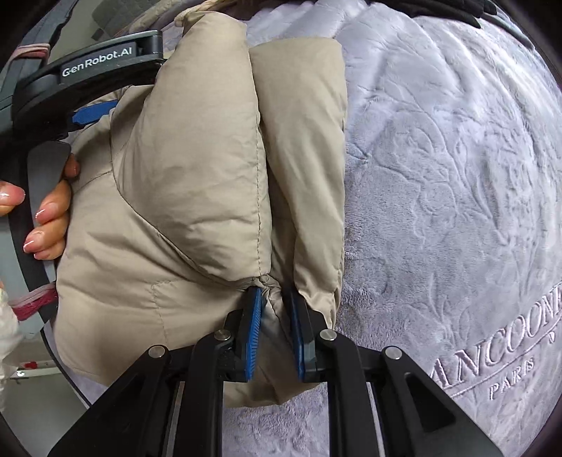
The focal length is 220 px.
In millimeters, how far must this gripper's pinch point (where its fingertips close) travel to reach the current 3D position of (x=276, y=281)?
27

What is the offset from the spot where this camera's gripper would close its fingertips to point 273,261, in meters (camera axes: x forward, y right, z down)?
(-0.022, -0.003, -0.025)

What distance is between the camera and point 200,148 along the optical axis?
0.086 m

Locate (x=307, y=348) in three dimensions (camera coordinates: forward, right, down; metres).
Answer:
(0.069, 0.011, 0.038)

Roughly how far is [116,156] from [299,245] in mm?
140

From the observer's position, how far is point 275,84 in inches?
3.40

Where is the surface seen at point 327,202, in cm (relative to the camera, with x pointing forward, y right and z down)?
(9.7, 2.4, -1.7)

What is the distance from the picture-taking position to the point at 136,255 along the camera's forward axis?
104 mm

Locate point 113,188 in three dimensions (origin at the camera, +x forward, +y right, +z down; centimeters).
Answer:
(11.0, -10.8, -3.3)

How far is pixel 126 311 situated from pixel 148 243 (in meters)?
0.045

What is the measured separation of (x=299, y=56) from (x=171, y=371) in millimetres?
149

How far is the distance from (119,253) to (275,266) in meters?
0.092

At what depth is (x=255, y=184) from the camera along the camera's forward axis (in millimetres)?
96

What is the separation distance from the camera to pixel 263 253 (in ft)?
0.332

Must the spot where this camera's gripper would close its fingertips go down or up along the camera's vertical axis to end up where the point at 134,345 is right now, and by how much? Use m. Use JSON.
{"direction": "down", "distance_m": 0.026}

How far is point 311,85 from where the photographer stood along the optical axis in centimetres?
8.6

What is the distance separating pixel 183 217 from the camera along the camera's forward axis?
0.299 feet

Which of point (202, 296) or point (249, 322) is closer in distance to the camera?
point (249, 322)

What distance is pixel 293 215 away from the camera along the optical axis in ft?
0.321

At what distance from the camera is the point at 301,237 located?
9.6cm

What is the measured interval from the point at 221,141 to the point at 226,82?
1.26 inches

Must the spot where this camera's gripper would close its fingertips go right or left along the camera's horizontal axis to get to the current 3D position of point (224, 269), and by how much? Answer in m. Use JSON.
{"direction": "left", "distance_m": 0.025}

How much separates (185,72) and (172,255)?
0.096 metres
